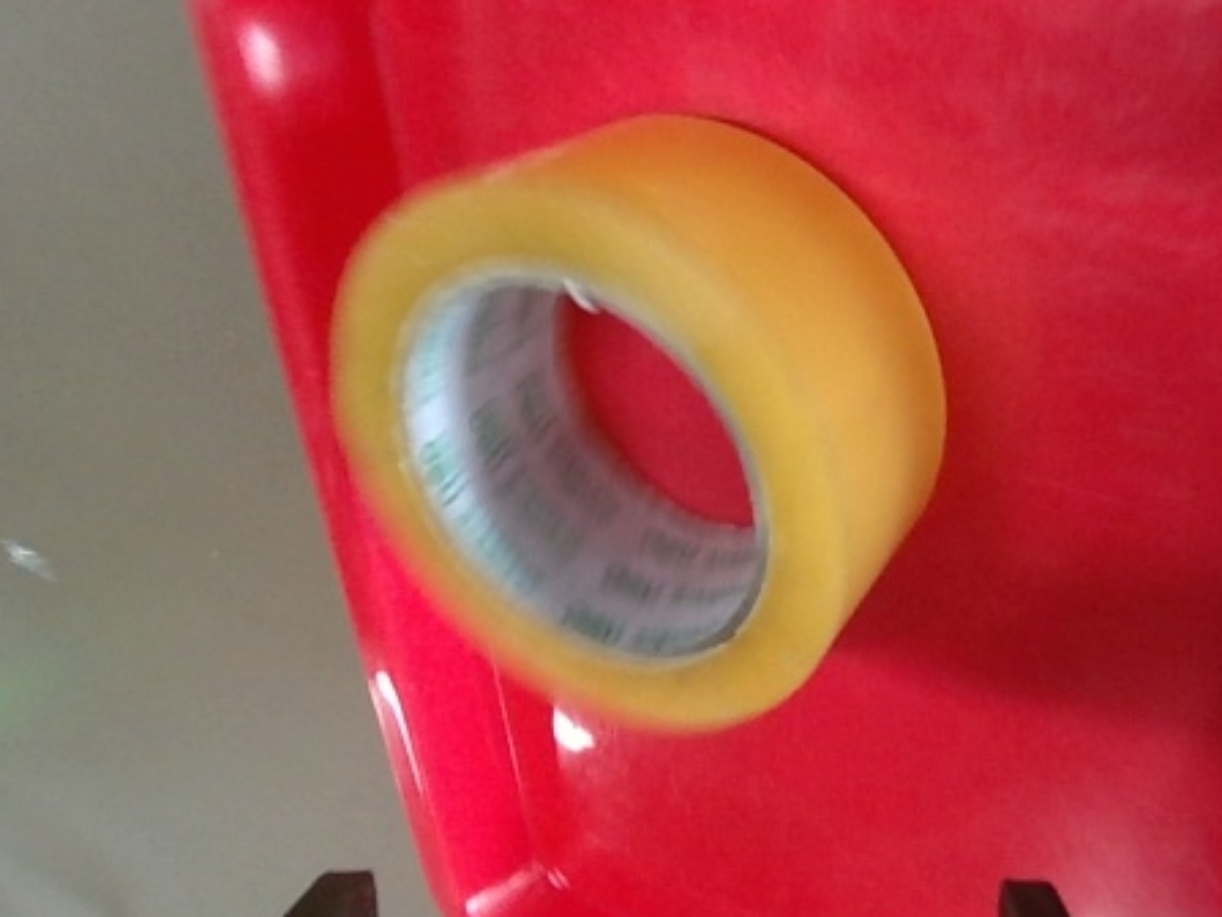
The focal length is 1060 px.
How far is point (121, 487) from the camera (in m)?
0.404
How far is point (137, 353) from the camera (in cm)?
35.5
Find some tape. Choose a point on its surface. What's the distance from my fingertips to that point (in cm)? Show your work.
Where the fingertips would meet: pixel (698, 904), depth ≈ 16.4 cm
Tape: pixel (647, 612), depth ≈ 22.7 cm
Ahead = object depth - fingertip depth = 22.7 - 16.4 = 6.3 cm
Right of the fingertips ≈ -1.5 cm
Down from the fingertips ≈ -4.0 cm
Straight-line distance = √(ahead² + right² + down²) = √(6.3² + (-1.5)² + (-4.0)²) = 7.6 cm
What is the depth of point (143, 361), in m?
0.355
